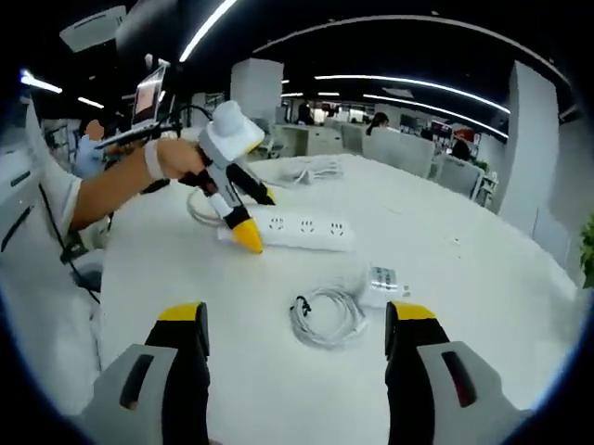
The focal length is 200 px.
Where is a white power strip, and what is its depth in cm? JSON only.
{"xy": [281, 227], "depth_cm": 28.9}
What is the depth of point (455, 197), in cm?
66.5
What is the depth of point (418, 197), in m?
0.560
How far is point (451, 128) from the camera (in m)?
3.223
